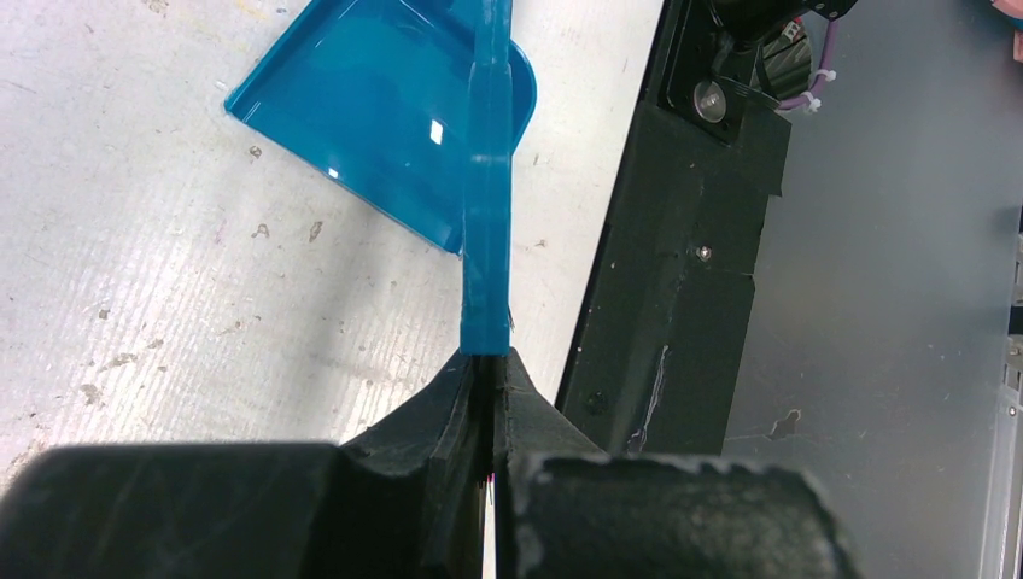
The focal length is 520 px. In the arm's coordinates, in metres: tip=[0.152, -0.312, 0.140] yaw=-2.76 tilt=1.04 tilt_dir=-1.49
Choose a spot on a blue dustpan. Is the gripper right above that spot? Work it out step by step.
Blue dustpan: pixel (352, 93)
Where the gripper would land: (388, 347)
Gap right in the picture ≈ -0.023 m
Gap up in the picture ≈ 0.128 m
Picture right, in the arm's axes = (cos(yaw), sin(yaw)) = (cos(-2.76), sin(-2.76)) = (-0.928, -0.372)
Picture up, in the arm's axes = (-sin(yaw), cos(yaw)) = (0.372, -0.928)
Move = gap right × picture right + gap up × picture up = -0.023 × (-0.928, -0.372) + 0.128 × (0.372, -0.928) = (0.069, -0.110) m
Target = tip + move = (0.152, -0.312) + (0.069, -0.110) = (0.221, -0.422) m
Length of the move = √(0.069² + (-0.110)²) = 0.130 m
Lined up (within 0.02 m)? 0.130 ≥ 0.02, so no
